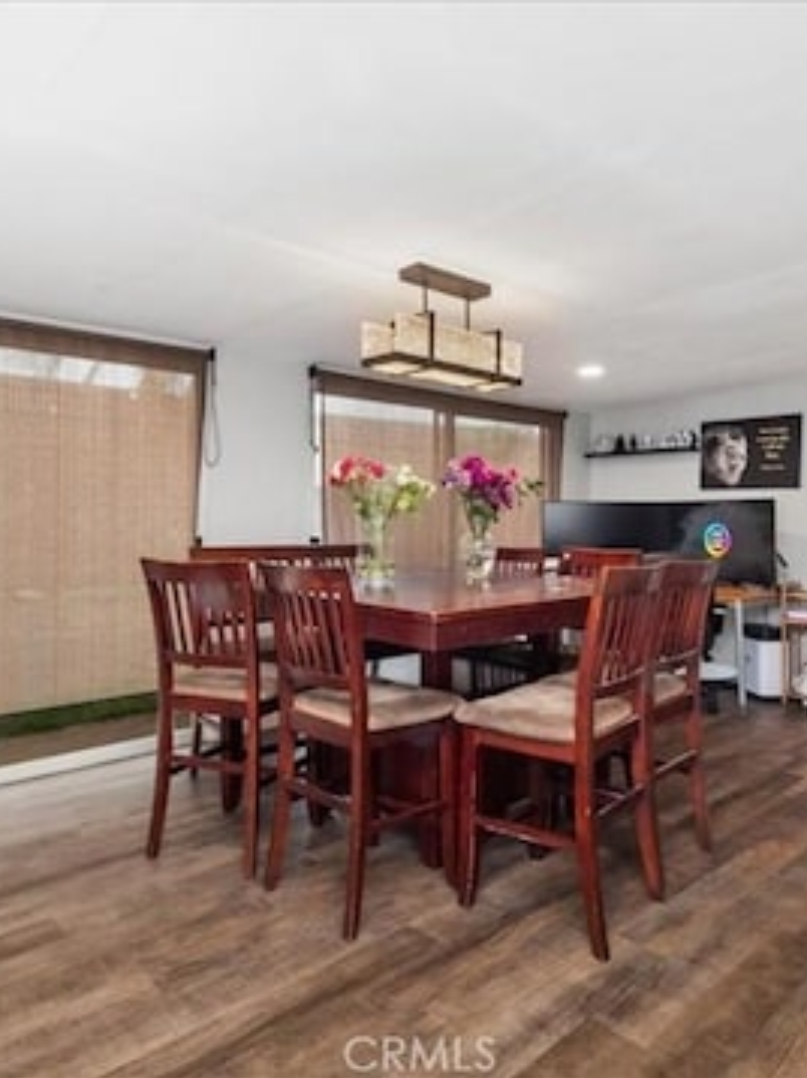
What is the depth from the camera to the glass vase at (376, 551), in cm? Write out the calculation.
Opposite edges: (376, 513), (376, 589)
Physical size parallel to the image plane ~ 29.2 cm
Size in pixels = 589 - 513 = 76 px
Focal length ~ 810 px
Depth = focal length * physical size / size in pixels = 810 * 29.2 / 76 = 311.2 cm
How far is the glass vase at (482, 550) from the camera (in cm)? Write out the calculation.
Opposite edges: (478, 526), (481, 584)
Physical size parallel to the image plane ~ 23.5 cm
Size in pixels = sqrt((481 - 478)**2 + (584 - 526)**2) = 58 px
Depth = focal length * physical size / size in pixels = 810 * 23.5 / 58 = 328.2 cm
